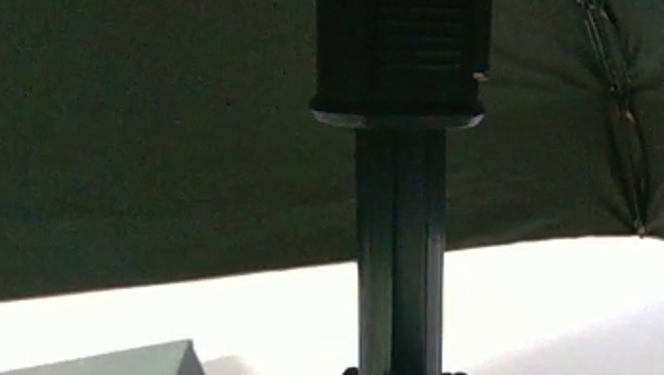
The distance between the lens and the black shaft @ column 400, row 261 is 0.107 m.
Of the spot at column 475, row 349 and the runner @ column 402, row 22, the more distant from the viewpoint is the spot at column 475, row 349.
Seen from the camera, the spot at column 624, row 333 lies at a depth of 0.600 m.
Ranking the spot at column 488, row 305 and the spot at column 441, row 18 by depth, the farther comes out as the spot at column 488, row 305.
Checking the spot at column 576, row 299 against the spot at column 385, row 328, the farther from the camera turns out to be the spot at column 576, row 299.
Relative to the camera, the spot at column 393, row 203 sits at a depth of 0.106 m.
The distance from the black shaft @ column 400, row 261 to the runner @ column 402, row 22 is 0.030 m.
